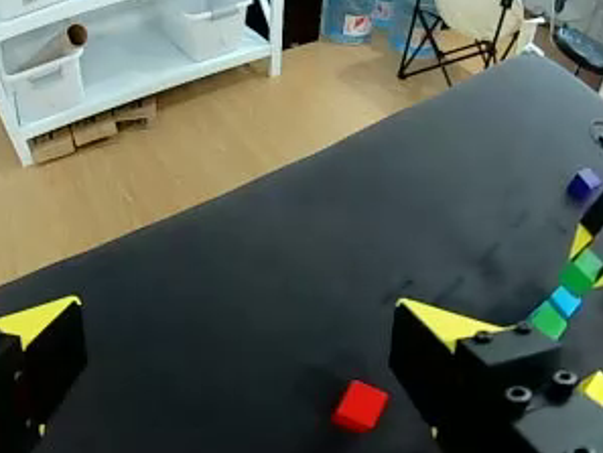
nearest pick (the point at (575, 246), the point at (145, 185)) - the point at (575, 246)
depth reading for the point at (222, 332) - 1.2 ft
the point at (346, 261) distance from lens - 1.3 ft
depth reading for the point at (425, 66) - 6.3 ft
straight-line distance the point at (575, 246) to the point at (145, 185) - 4.2 ft
